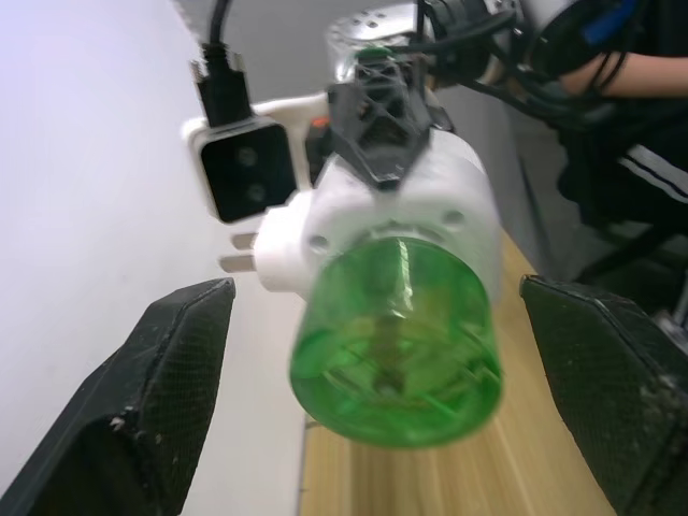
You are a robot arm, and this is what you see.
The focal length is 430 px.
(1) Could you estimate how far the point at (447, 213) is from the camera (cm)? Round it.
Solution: 11 cm, roughly.
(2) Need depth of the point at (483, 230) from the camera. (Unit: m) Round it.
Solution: That's 0.11 m.
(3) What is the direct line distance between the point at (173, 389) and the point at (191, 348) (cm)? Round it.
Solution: The distance is about 1 cm.
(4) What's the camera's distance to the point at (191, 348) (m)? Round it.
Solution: Around 0.07 m.
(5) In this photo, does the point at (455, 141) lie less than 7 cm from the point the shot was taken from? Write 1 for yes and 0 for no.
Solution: 0
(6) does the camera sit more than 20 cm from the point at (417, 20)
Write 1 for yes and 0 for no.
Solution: 1
